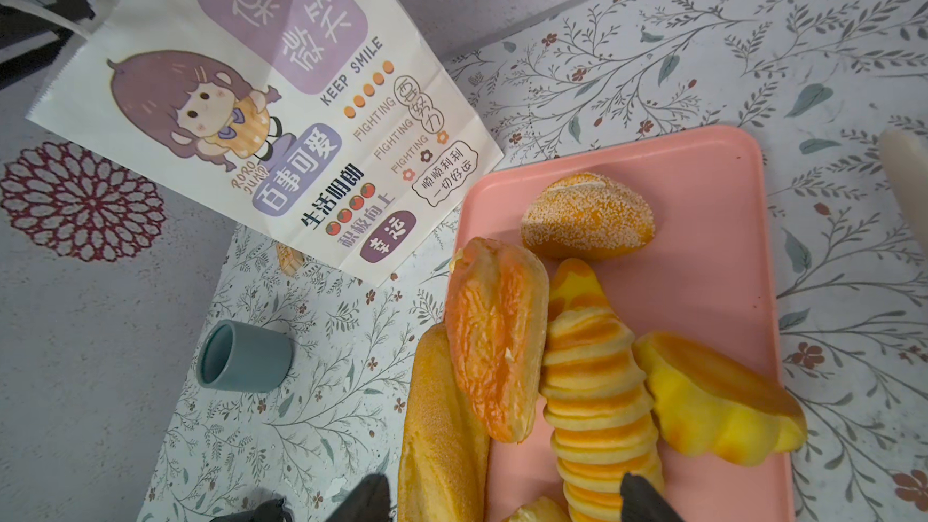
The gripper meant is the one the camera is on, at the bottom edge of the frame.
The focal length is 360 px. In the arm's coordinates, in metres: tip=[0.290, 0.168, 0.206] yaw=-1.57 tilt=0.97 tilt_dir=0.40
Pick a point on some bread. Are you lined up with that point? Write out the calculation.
Bread: pixel (598, 403)
Spot straight below the gripper: (616, 472)
Error right in the image ≈ -0.001 m
Error up in the image ≈ 0.034 m
Image right, in the arm's axes = (cos(yaw), sin(yaw)) = (cos(-1.57), sin(-1.57)) = (0.001, -1.000)
Image up, in the arm's axes = (-sin(yaw), cos(yaw)) = (1.000, 0.001)
Move = error right × image right + error up × image up = -0.001 × (0.001, -1.000) + 0.034 × (1.000, 0.001) = (0.034, 0.001) m
Target = tip + move = (0.290, 0.168) + (0.034, 0.001) = (0.324, 0.169) m
Length of the move = √(0.034² + 0.001²) = 0.034 m
Lined up (within 0.02 m)? 0.034 ≥ 0.02, so no
